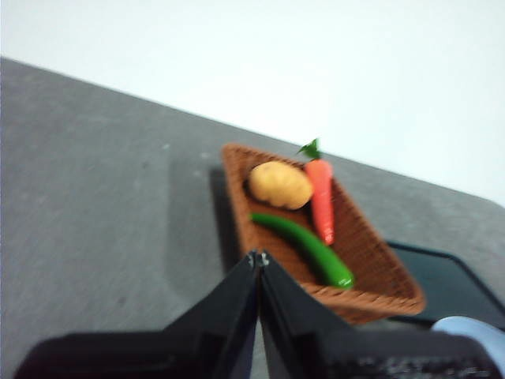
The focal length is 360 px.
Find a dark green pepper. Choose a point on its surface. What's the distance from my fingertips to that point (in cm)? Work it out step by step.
Where the fingertips would meet: at (258, 262), depth ≈ 13.3 cm
Dark green pepper: at (304, 245), depth ≈ 43.2 cm
Forward = object depth - fingertip depth = 43.2 - 13.3 = 29.9 cm
Right of the fingertips ≈ 5.5 cm
Down from the fingertips ≈ 4.1 cm
Straight-line distance = sqrt(forward^2 + right^2 + down^2) = sqrt(29.9^2 + 5.5^2 + 4.1^2) = 30.7 cm
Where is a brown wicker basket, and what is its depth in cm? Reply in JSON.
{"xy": [379, 272], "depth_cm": 41.6}
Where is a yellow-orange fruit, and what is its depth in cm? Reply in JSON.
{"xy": [280, 184], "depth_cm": 49.0}
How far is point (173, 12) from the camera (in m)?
0.666
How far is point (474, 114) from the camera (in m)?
0.919
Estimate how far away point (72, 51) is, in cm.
66.3
